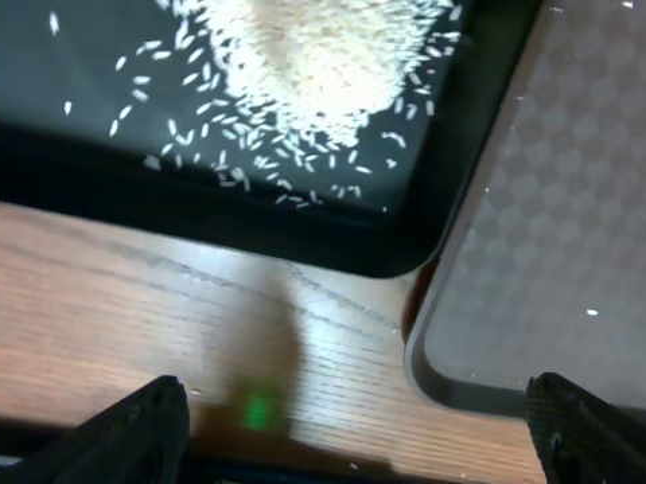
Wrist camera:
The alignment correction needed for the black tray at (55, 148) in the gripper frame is 5.2 in to the left and 1.0 in up.
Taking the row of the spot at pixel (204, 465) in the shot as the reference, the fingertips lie above it.
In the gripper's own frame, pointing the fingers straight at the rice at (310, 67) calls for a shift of 0.7 in to the left and 2.3 in up.
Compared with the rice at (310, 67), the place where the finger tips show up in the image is lower.
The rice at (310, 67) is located 5.6 in from the end effector's fingertips.
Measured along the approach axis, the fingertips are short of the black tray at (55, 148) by 4.7 in.
